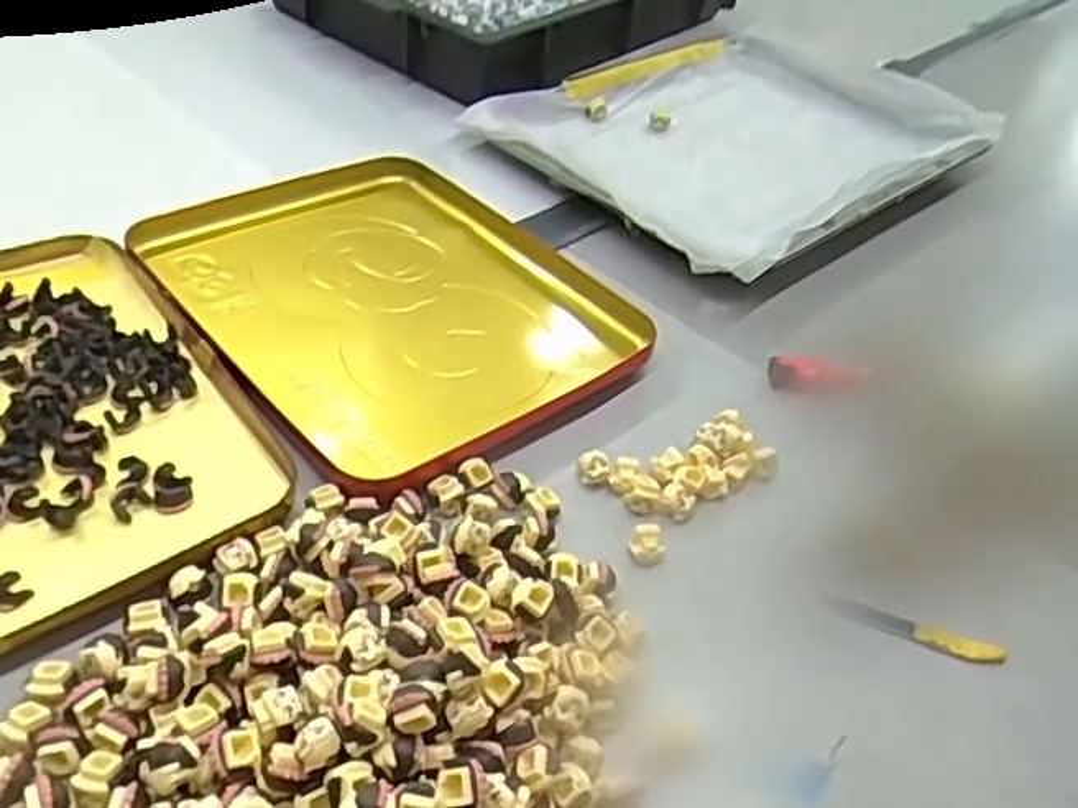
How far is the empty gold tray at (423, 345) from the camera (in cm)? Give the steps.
Endpoints: (127, 234), (654, 345)
Real size ≈ 30.3 cm
Size in the image = √((654 − 127)² + (345 − 234)²) = 539 px
Focal length ≈ 930 px
Depth = focal length × real size / size in the image = 930 × 30.3 / 539 = 52.3 cm
